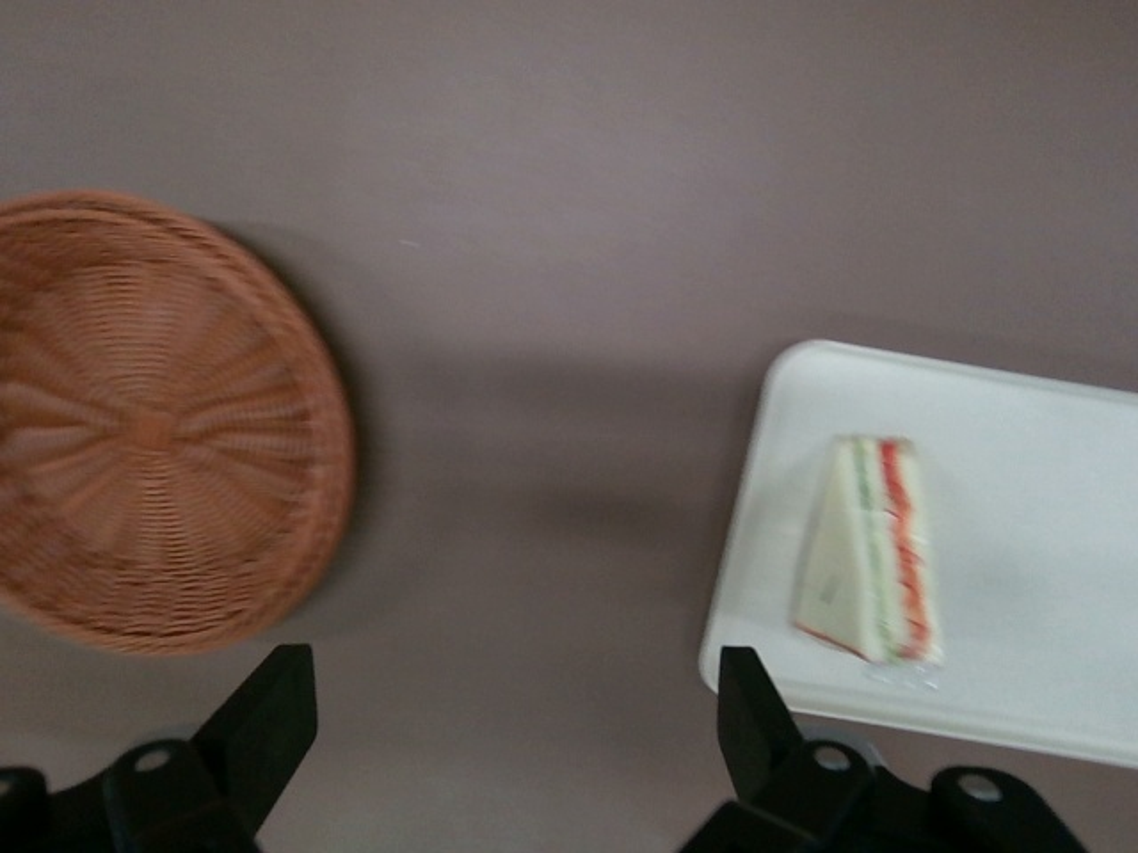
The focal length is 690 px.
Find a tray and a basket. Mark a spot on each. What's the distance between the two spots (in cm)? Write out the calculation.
Tray: pixel (1028, 461), depth ≈ 45.9 cm
Basket: pixel (180, 461), depth ≈ 46.4 cm
Offset in the image plane ≈ 57.1 cm
Depth offset = 46.4 − 45.9 = 0.5 cm
Distance = √(offset in the image plane² + depth offset²) = √(57.1² + 0.5²) = 57.1 cm
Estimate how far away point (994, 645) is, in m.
0.492
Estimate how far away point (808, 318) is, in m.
0.442
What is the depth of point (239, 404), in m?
0.452
